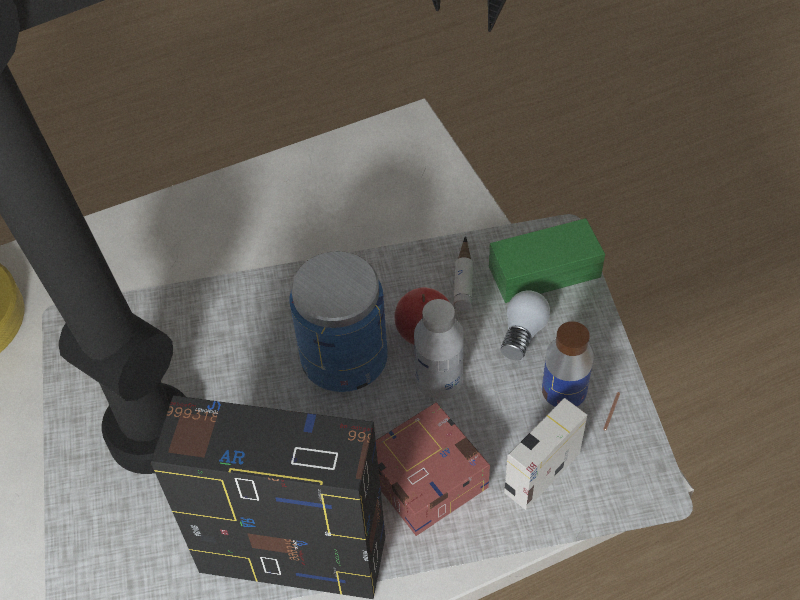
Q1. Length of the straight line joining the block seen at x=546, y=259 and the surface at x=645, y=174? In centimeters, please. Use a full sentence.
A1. Measured point to point, the block seen at x=546, y=259 and the surface at x=645, y=174 are 100.8 cm apart.

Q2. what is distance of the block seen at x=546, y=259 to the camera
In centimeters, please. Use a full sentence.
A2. The block seen at x=546, y=259 has a depth from the camera of 117.8 cm.

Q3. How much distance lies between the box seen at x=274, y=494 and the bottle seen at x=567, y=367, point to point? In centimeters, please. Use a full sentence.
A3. A straight line from the box seen at x=274, y=494 to the bottle seen at x=567, y=367 would be 32.2 cm long.

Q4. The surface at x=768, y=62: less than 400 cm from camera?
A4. yes

